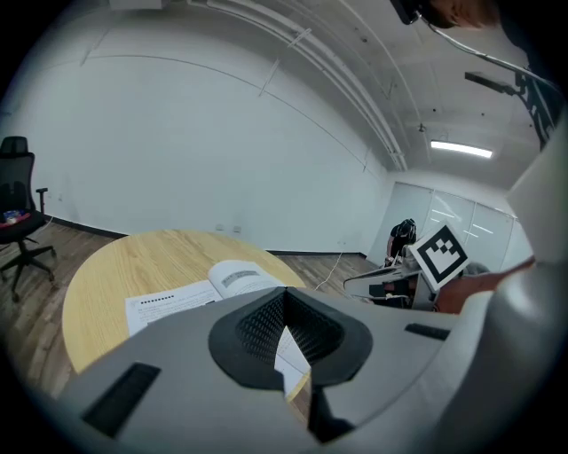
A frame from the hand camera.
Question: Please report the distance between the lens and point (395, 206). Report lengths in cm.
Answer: Close to 328.9 cm.

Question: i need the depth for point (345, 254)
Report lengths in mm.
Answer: It's roughly 3369 mm from the lens.

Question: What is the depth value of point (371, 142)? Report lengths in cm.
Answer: The camera is 256.5 cm from point (371, 142).

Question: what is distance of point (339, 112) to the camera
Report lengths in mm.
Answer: That's 1877 mm.

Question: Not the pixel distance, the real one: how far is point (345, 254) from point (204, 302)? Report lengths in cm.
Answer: It's about 367.5 cm.

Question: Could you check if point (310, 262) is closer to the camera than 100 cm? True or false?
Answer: false

